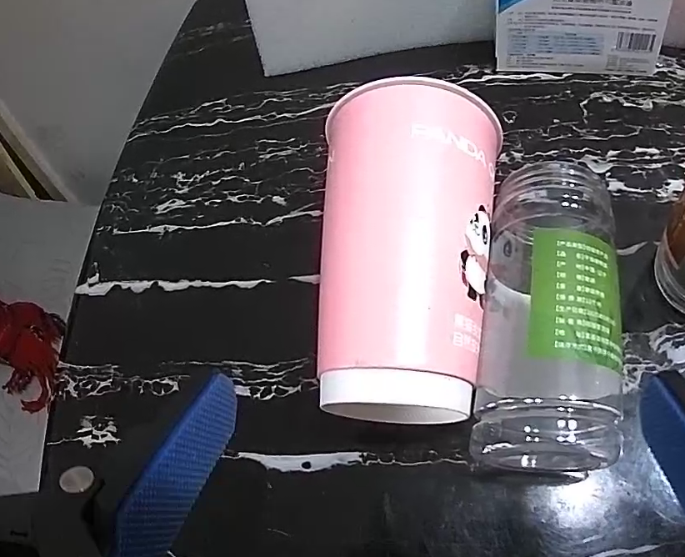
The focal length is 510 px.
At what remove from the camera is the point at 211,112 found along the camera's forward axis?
1.211ft

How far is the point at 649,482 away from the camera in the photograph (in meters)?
0.185

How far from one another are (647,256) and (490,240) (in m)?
0.099

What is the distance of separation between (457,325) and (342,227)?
0.200 feet

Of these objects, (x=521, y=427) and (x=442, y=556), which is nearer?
(x=521, y=427)

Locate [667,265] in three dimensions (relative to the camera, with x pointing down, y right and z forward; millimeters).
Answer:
(-3, 155, 211)

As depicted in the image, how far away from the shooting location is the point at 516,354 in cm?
17.7

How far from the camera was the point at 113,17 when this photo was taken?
1.831 feet

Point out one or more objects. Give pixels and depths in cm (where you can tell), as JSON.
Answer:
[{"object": "clear plastic green-label jar", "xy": [554, 328]}, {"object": "pink paper panda cup", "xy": [408, 253], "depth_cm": 19.2}]

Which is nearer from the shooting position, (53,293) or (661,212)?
(661,212)

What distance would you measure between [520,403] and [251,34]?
386 mm

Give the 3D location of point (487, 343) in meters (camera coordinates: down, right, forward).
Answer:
(0.026, 0.055, 0.193)

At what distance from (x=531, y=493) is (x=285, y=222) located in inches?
7.78

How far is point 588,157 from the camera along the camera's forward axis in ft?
0.911

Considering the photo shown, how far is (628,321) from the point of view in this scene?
22.4cm

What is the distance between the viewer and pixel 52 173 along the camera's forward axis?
0.836 meters

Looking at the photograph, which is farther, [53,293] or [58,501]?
[53,293]

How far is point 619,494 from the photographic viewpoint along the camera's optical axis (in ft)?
0.612
